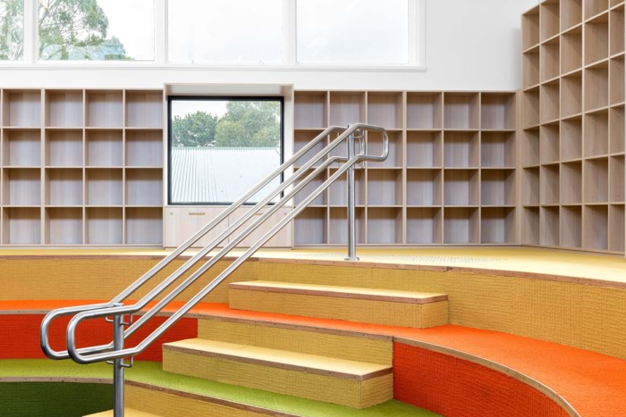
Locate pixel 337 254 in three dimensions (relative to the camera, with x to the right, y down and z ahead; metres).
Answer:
(0.18, 0.35, 5.51)

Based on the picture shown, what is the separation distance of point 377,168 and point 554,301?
13.7ft

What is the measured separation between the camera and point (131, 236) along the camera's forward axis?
7.04m

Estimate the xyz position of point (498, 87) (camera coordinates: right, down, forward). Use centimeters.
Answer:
(188, -125, 763)

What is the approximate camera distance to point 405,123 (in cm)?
719

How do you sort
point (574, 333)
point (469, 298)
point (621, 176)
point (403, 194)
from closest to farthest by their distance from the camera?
1. point (574, 333)
2. point (469, 298)
3. point (621, 176)
4. point (403, 194)

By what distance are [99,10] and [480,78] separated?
3.99 m

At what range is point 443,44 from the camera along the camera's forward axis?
7617 mm

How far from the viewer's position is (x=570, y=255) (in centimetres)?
590

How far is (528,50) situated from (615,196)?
2.01 metres

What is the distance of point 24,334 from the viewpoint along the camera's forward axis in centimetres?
413

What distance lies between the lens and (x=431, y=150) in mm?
7511

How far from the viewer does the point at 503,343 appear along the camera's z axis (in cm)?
313

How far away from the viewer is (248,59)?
24.3 ft

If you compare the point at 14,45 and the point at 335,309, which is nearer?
the point at 335,309

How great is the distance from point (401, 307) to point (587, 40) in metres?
3.72

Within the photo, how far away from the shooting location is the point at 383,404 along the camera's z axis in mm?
3112

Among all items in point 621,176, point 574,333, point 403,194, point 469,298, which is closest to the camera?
point 574,333

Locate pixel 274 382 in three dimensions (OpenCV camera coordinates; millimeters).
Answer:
(-182, 803, 3285)

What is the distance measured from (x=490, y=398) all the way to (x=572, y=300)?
2.15 feet

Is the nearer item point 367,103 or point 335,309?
point 335,309

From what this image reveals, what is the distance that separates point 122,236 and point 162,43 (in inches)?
79.4
